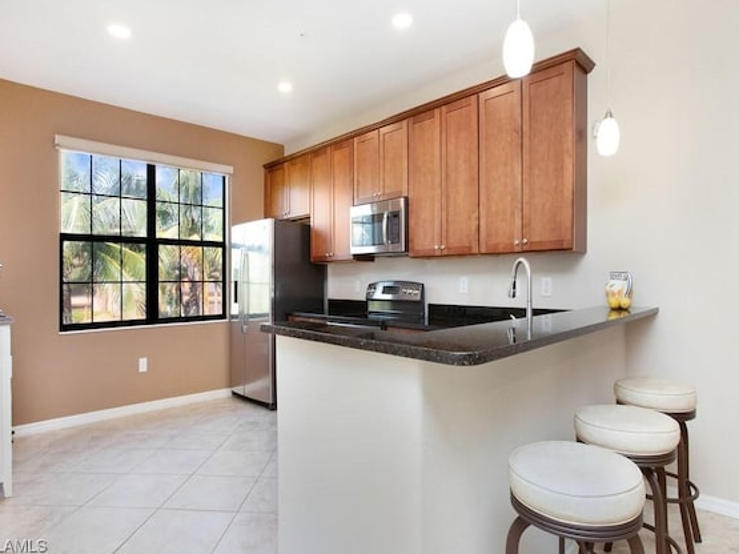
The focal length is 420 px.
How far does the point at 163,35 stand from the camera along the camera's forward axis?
2739 mm

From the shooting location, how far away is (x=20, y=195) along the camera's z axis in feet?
11.3

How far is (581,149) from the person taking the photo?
2.50 metres

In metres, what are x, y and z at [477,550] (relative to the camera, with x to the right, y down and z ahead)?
(0.35, 0.88, 1.35)

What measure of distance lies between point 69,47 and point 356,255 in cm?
250

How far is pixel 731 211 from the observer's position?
6.98 feet

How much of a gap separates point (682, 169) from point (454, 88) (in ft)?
5.66

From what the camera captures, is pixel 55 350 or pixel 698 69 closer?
pixel 698 69

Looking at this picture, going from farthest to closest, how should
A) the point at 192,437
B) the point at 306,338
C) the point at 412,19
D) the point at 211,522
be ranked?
the point at 192,437 > the point at 412,19 > the point at 211,522 > the point at 306,338

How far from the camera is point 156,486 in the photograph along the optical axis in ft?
8.33

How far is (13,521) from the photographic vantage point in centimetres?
219

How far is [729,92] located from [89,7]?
3.52m

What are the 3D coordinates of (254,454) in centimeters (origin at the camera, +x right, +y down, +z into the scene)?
(-79, 124, 297)

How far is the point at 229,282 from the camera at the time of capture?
183 inches

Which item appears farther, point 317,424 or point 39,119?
point 39,119

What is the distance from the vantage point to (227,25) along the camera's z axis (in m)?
2.64

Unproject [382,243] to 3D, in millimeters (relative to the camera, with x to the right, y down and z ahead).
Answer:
(114, -281, 3491)

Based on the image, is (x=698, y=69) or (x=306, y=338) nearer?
(x=306, y=338)

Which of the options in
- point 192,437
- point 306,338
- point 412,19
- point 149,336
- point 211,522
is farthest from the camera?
point 149,336

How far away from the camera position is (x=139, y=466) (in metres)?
2.81

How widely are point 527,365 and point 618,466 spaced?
1.74 ft

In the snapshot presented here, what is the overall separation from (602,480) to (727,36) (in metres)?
2.43

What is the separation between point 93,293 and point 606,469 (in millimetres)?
4152
